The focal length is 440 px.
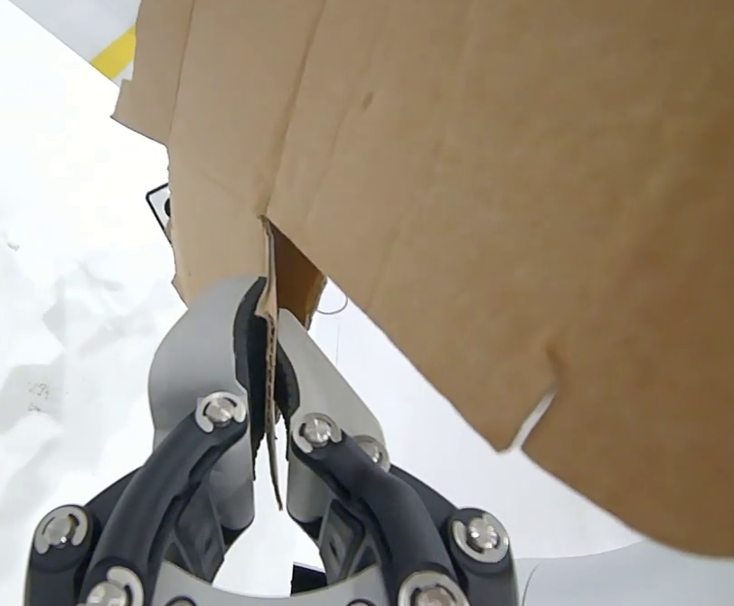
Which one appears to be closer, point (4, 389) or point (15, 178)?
point (4, 389)

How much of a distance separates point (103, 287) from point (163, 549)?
1.232 feet

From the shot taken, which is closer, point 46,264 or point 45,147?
point 46,264

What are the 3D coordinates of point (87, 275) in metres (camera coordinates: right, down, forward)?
(-0.256, -0.027, 0.357)

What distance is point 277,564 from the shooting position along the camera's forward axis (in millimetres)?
394

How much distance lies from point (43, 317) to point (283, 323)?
1.016ft

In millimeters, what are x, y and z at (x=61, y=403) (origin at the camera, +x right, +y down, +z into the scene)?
(-237, 79, 294)

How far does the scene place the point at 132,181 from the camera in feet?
1.480

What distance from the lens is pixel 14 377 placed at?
0.272 metres

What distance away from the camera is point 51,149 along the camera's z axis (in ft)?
1.251

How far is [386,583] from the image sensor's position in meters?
0.064

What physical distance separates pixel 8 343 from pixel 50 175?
0.601 feet

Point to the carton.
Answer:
[519, 146]

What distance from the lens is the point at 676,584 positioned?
13.98 inches

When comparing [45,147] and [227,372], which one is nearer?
[227,372]

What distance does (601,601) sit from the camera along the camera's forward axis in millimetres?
383

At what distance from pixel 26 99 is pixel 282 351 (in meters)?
0.482

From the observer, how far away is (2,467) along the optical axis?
0.798 ft
